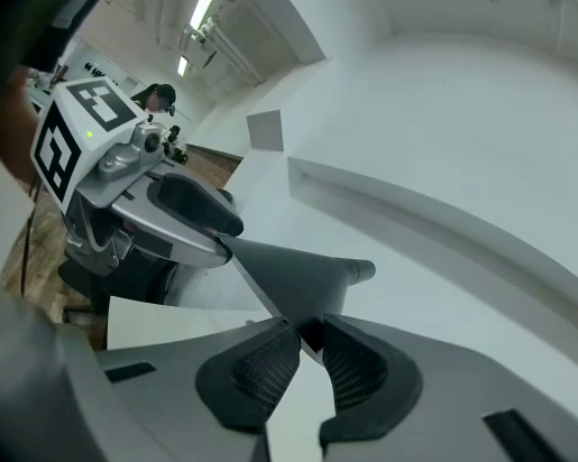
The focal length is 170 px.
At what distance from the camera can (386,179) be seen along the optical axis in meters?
0.466

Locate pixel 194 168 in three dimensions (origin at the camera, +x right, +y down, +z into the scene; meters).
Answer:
(-1.739, -1.121, 2.868)

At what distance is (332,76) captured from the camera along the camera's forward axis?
2.502 feet

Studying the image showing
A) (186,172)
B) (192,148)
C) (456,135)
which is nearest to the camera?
(186,172)

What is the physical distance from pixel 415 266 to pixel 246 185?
871mm

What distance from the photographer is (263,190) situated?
2.774 ft

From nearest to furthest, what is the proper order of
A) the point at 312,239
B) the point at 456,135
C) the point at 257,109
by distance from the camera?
the point at 456,135, the point at 312,239, the point at 257,109

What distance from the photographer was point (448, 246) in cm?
41.6

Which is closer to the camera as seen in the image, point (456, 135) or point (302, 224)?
point (456, 135)

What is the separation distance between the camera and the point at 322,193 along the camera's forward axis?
83.0 cm

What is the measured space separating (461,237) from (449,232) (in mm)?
46

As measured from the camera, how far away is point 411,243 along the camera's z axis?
499mm

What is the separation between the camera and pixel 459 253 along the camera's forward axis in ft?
1.260

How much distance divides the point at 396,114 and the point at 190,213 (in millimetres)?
786

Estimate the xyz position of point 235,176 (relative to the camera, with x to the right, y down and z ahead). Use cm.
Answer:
(-34.6, -34.2, 104.5)

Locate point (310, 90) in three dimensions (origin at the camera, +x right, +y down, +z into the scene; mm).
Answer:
(88, -743, 738)

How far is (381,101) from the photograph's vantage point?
601mm

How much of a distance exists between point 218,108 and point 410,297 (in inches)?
213.62

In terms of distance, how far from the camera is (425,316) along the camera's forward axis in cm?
38.8

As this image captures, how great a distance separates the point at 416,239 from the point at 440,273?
143mm

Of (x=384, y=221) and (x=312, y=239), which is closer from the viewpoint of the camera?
(x=384, y=221)

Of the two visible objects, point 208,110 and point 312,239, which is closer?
point 312,239

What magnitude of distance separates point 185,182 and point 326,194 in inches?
28.66
